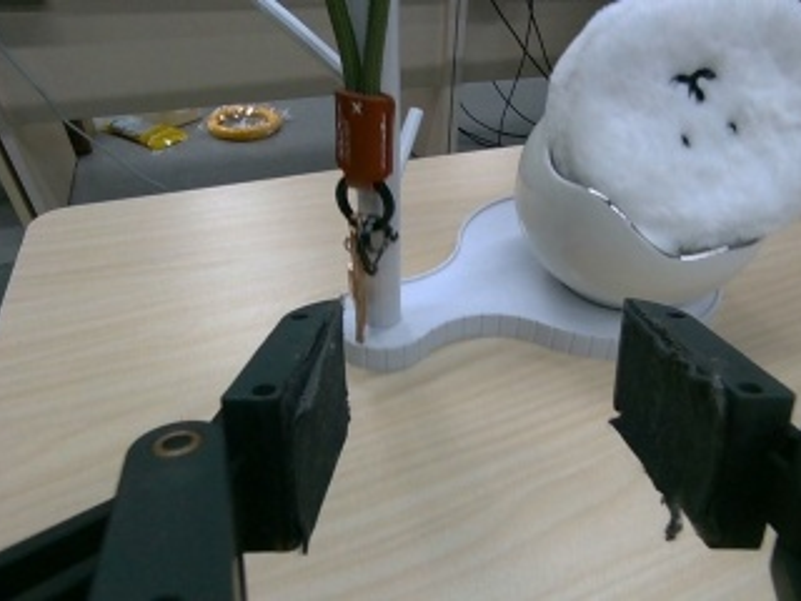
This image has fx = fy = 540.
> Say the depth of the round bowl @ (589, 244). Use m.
Close to 0.258 meters.
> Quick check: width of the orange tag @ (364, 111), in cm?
I'd say 2.1 centimeters.
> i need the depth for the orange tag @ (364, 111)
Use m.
0.199 meters from the camera.
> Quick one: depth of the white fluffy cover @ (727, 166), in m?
0.256 meters, roughly.
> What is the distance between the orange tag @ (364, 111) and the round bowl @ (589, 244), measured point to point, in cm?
About 12.3 centimeters apart.
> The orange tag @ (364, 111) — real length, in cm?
3.4 centimeters end to end.
